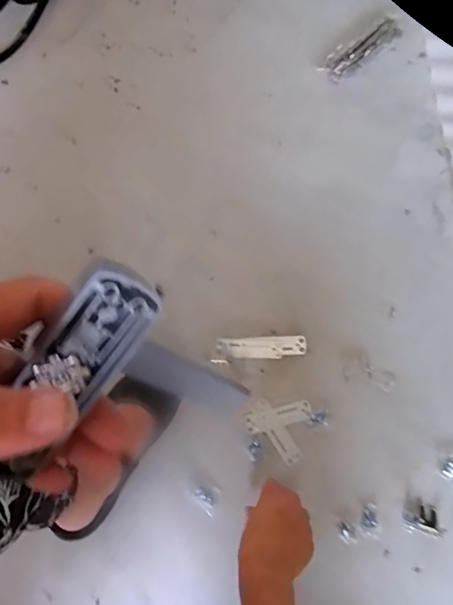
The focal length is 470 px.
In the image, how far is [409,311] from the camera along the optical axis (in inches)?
27.36

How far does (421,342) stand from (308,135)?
0.384m

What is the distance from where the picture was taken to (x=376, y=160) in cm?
78.0

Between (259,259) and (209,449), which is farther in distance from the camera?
(259,259)

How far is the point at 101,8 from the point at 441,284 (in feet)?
2.576

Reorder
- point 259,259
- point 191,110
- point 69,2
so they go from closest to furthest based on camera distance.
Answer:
1. point 259,259
2. point 191,110
3. point 69,2

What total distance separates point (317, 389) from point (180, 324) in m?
0.219

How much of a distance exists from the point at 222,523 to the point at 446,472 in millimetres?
310

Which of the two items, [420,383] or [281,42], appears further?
[281,42]

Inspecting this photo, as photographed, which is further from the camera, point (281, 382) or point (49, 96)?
point (49, 96)

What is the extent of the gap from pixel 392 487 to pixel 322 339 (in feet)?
0.722

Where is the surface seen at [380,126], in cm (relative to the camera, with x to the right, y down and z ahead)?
(26.0, -29.6, 79.7)

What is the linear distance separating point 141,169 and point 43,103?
0.762ft

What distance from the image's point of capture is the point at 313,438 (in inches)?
25.81

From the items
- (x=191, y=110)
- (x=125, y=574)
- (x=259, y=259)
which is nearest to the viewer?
(x=125, y=574)

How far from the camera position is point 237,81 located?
0.826 meters

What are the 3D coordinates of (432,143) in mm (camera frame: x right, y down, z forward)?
(342, -264, 783)

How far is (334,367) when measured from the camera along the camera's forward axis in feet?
2.228

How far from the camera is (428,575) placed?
61.2 centimetres

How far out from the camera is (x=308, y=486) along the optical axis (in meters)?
0.638

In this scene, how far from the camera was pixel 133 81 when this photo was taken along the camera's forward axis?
0.841 meters

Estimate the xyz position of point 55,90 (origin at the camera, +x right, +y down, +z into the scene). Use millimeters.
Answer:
(-304, -375, 837)

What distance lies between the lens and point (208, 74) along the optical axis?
0.833m
